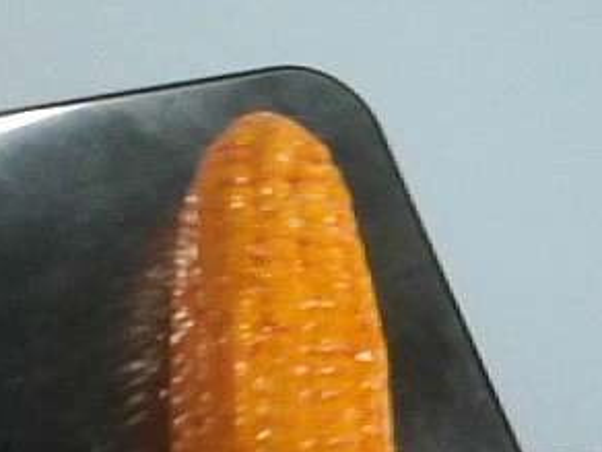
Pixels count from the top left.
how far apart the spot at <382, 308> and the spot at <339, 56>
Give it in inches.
4.1 inches
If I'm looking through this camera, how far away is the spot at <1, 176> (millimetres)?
214 millimetres
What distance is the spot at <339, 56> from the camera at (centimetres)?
31.1 centimetres
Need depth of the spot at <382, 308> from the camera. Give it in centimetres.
23.5 centimetres
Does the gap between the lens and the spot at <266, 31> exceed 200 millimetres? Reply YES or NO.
YES
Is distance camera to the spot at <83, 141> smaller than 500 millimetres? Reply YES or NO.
YES
